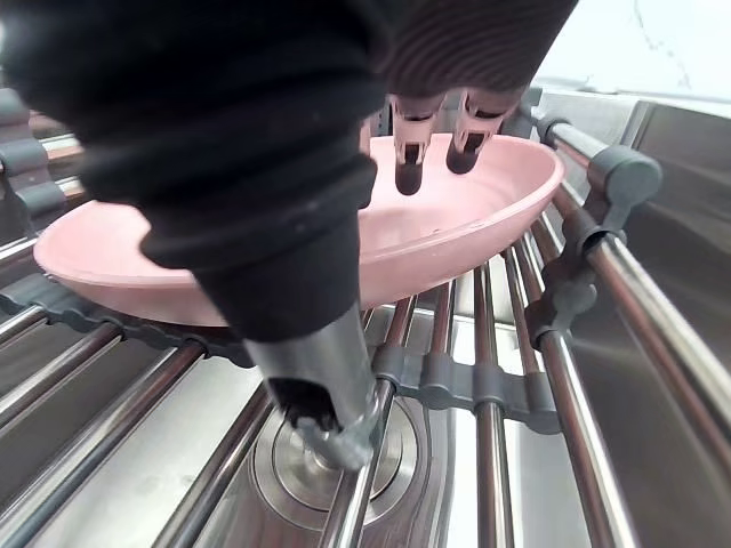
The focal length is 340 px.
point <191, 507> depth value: 0.08 m
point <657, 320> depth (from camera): 0.06 m
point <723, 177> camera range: 0.16 m
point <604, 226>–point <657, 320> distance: 0.04 m
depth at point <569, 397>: 0.09 m
